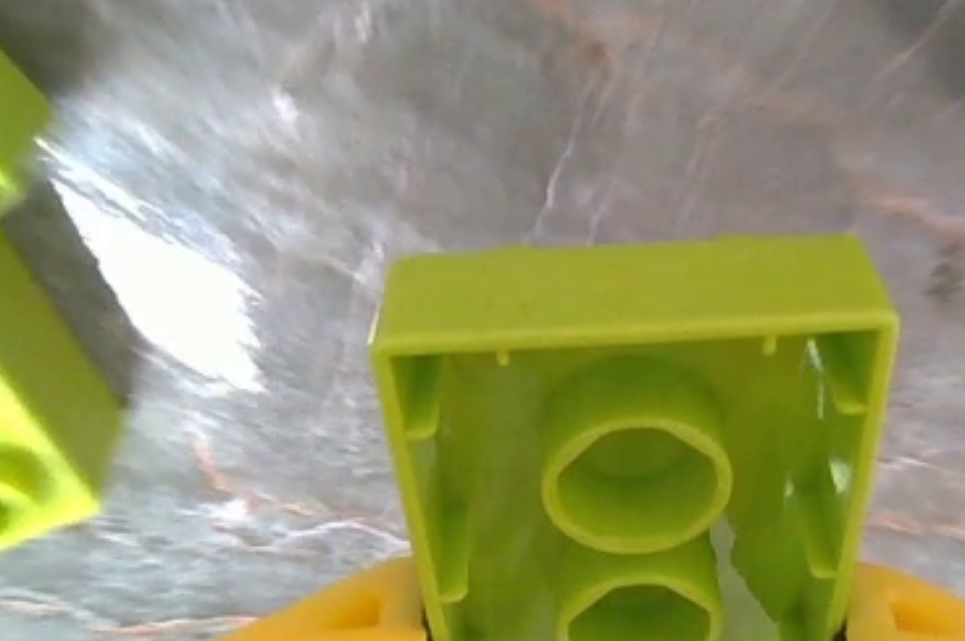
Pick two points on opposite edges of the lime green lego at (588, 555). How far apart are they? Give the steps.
Real size ≈ 3.0 cm
Opposite edges: (418, 564), (854, 542)
Size in pixels = √((854 − 418)² + (564 − 542)²) = 437 px
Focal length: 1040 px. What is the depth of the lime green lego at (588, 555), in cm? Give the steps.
Depth = focal length × real size / size in pixels = 1040 × 3.0 / 437 = 7.1 cm
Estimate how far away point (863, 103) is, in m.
0.139
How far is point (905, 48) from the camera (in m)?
0.136
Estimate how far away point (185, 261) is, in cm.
12.7
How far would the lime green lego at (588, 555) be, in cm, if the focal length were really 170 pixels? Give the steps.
Depth = focal length × real size / size in pixels = 170 × 3.0 / 437 = 1.2 cm
